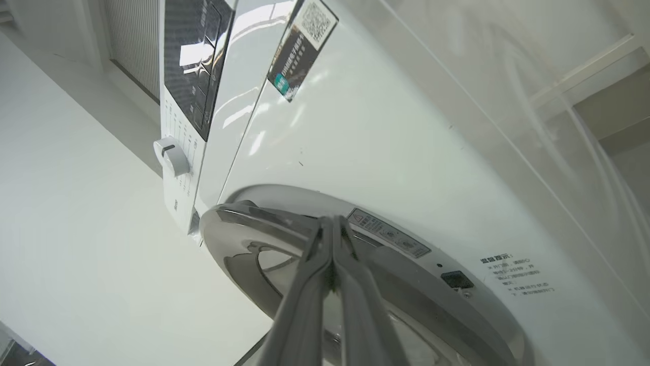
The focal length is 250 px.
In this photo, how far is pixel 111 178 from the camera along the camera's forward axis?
39.49 inches

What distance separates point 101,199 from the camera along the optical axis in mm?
991

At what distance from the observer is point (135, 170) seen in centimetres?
102.9

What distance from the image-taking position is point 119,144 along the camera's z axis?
3.356 feet

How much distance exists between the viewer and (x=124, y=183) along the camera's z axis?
1013 millimetres
